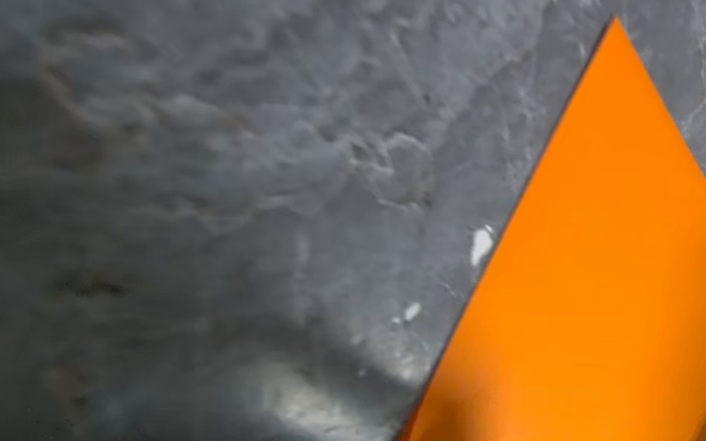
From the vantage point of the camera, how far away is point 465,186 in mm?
81

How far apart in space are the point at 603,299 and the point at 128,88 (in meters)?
0.10

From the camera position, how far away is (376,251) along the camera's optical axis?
0.249 feet

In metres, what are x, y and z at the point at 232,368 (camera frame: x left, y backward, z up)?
(0.015, -0.070, -0.018)

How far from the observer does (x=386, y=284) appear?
7.8 cm

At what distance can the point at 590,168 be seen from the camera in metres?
0.09

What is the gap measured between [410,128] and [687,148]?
83 mm

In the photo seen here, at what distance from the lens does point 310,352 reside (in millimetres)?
75

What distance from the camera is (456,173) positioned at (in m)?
0.08

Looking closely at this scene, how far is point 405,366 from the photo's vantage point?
83 mm

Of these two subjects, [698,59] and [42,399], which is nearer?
[42,399]

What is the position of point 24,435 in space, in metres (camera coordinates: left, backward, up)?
(0.033, -0.062, -0.021)

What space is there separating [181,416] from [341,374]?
0.85 inches

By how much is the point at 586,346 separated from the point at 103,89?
10.2 centimetres

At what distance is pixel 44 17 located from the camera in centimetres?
5.5

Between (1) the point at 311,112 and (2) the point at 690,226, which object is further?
(2) the point at 690,226

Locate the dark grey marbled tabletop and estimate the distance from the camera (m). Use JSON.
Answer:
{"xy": [153, 127], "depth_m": 0.060}
